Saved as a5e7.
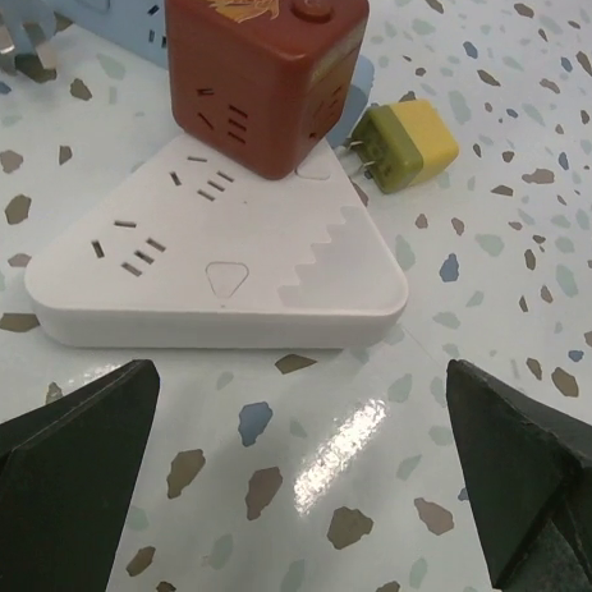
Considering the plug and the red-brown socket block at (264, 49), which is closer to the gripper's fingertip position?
The red-brown socket block.

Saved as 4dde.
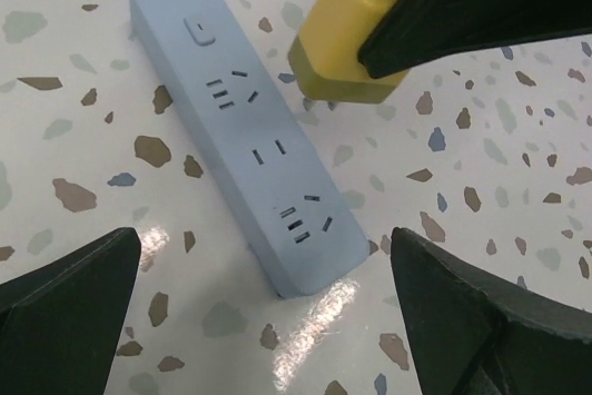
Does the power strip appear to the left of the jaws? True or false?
False.

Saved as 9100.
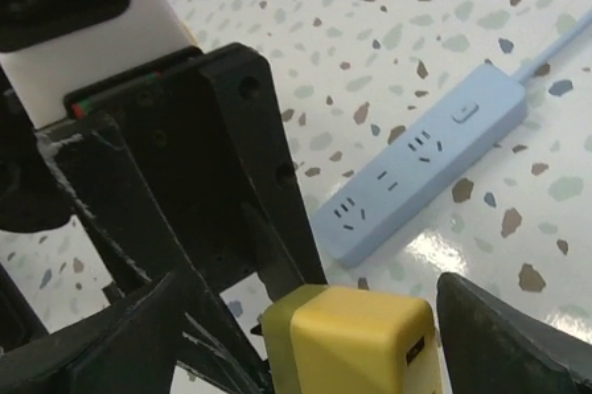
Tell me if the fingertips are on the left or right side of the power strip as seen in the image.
Left.

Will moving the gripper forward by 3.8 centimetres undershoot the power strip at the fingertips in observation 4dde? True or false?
False.

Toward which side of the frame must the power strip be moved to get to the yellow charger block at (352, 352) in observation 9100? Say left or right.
Left.

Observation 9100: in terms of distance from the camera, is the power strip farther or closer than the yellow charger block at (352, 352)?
Farther.

